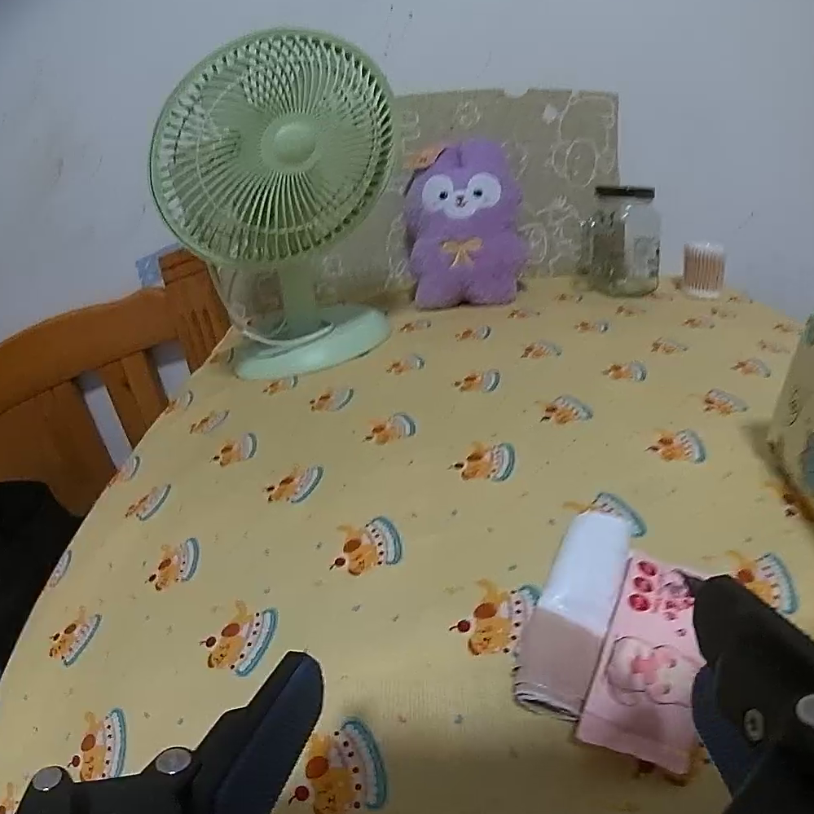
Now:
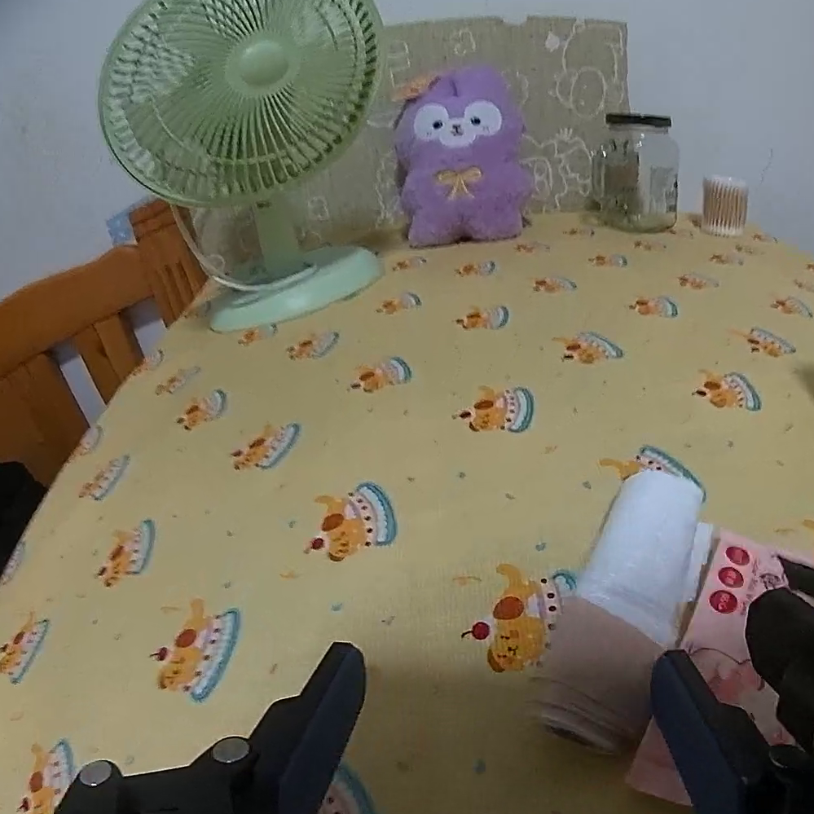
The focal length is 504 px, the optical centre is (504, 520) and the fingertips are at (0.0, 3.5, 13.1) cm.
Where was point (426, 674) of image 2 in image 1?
[421, 655]
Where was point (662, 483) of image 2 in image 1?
[604, 520]
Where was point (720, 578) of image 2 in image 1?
[634, 586]
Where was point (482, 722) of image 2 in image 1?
[462, 689]
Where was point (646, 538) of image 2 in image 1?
[588, 561]
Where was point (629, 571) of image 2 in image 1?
[576, 586]
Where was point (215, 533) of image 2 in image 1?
[253, 551]
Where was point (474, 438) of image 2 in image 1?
[465, 485]
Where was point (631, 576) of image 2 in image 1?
[578, 589]
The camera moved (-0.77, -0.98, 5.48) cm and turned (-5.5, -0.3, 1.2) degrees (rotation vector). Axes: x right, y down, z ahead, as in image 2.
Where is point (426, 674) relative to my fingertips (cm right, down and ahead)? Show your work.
Match in image 1: (421, 655)
Lens distortion: small
Corrected for the turn = (421, 655) rotated by (5.5, 0.3, -1.2) degrees = (428, 606)
Shift in y = 606 − 674 = -68 px
Pixels from centre = 606 − 520 = 86 px
Depth = (focal length × move down − pixels from centre × move ahead) / shift = (504 × (-0.98) − 86 × 5.48) / (-68) = (-493.92 − 471.28) / (-68) = -965.2 / (-68) = 14.2 cm
Right of the camera ≈ -2.3 cm
Down from the camera ≈ 4.5 cm
From the fingertips = (right, down, depth) − fingertips = (-2.3, 4.5, 14.2) − (0.0, 3.5, 13.1) = (-2.3, 1.0, 1.1) cm
Between the fingers? maybe
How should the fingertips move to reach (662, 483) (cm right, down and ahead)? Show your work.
Match in image 1: (604, 520)
Lens distortion: small
Corrected for the turn = (604, 520) rotated by (5.5, 0.3, -1.2) degrees = (607, 469)
Shift in x = 607 − 662 = -55 px
Pixels from centre = 607 − 504 = 103 px
Depth = (focal length × move right − pixels from centre × move ahead) / shift = (504 × (-0.77) − 103 × 5.48) / (-55) = (-388.08 − 564.44) / (-55) = -952.52 / (-55) = 17.3 cm
Right of the camera ≈ 5.6 cm
Down from the camera ≈ -1.3 cm
From the fingertips = (right, down, depth) − fingertips = (5.6, -1.3, 17.3) − (0.0, 3.5, 13.1) = (5.6, -4.8, 4.2) cm
Between the fingers? no
